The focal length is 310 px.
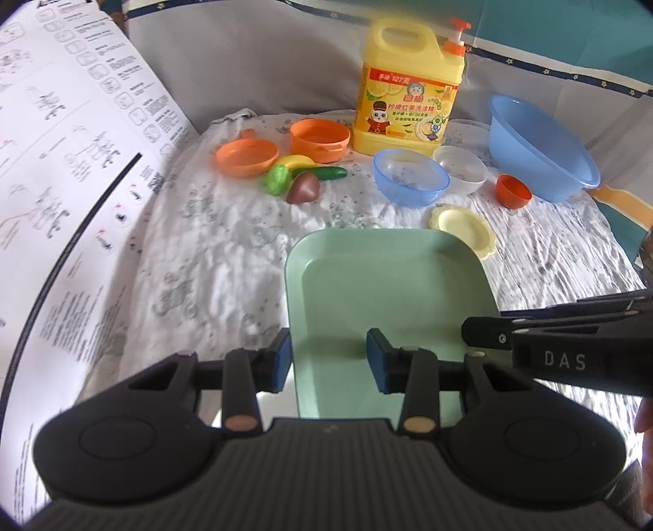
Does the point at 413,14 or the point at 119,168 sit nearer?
the point at 119,168

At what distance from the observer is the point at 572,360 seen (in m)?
0.08

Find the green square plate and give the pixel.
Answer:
(388,294)

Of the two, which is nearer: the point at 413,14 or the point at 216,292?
the point at 216,292

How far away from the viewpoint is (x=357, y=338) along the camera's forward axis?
0.17 metres

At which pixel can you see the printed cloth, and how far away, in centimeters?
(212, 262), 30.7 centimeters

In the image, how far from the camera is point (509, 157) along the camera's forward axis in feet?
1.48

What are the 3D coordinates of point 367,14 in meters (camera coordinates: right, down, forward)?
(0.074, -0.471, 0.432)

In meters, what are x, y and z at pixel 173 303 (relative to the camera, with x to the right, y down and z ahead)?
(-0.155, 0.042, 0.272)

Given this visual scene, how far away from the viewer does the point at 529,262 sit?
1.161 ft

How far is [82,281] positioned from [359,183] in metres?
0.38

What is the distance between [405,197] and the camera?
36.2 cm

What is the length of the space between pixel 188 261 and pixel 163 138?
303 millimetres

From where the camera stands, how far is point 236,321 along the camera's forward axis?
0.27 metres

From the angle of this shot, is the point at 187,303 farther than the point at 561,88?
No

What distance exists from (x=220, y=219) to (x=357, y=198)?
0.18 meters

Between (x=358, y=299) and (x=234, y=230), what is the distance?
0.21 m

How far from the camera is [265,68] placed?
48.9cm

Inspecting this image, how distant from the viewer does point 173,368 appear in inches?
3.31
